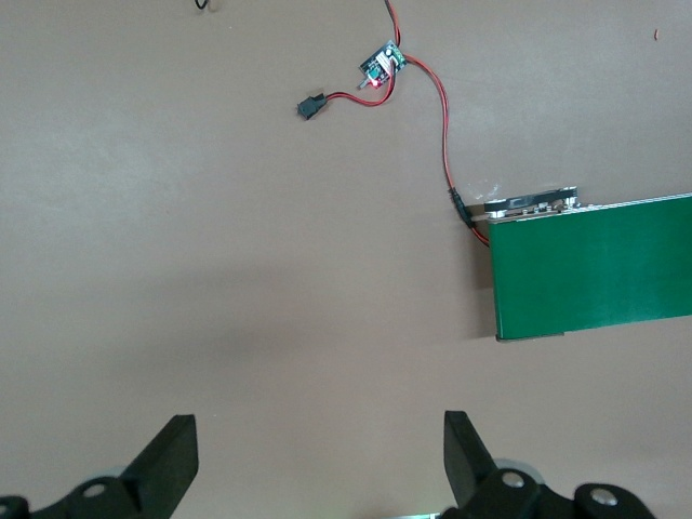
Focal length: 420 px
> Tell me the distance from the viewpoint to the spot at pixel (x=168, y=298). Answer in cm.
59.6
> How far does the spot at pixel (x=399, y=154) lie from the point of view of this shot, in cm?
54.9
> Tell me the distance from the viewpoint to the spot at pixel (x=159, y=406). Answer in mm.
630
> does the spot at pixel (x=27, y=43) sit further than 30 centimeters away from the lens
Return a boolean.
True
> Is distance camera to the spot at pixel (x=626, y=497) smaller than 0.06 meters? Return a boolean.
False
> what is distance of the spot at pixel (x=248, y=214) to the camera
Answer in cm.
56.9
